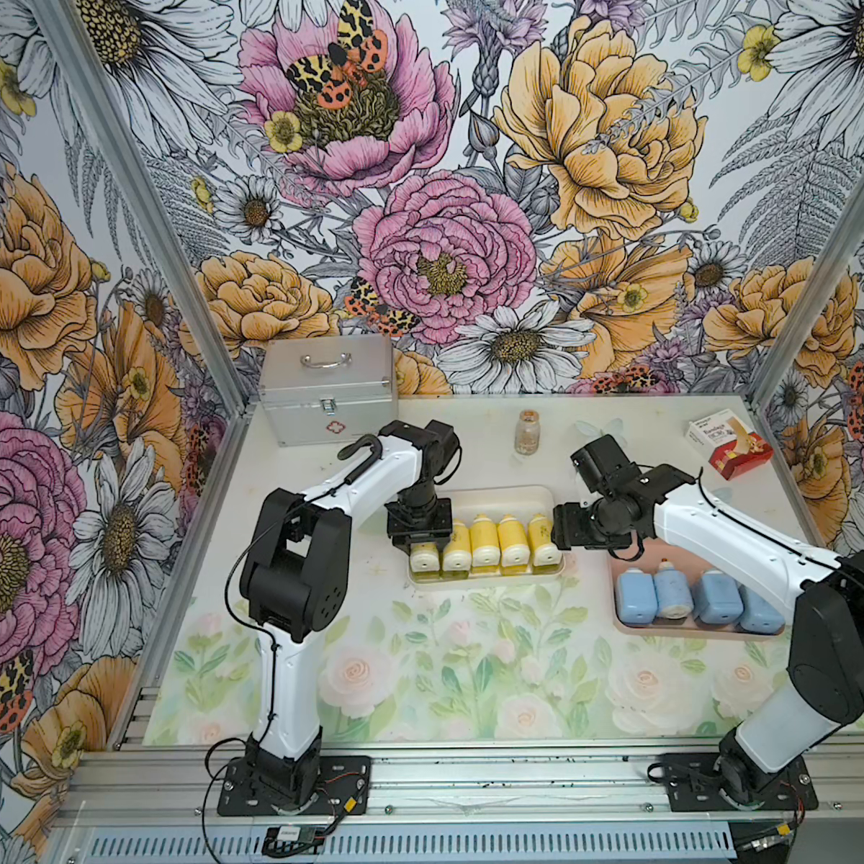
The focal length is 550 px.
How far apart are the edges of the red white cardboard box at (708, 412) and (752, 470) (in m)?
0.145
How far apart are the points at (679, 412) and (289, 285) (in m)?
0.859
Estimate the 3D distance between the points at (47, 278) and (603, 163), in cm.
82.2
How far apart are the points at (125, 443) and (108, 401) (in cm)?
7.8
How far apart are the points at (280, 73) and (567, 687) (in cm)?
100.5
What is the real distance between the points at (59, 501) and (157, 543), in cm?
25.1
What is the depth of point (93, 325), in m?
0.806
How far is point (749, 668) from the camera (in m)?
0.863
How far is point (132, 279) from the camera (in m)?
0.902
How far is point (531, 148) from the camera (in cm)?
87.4
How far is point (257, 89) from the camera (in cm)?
80.6
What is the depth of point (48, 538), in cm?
72.1
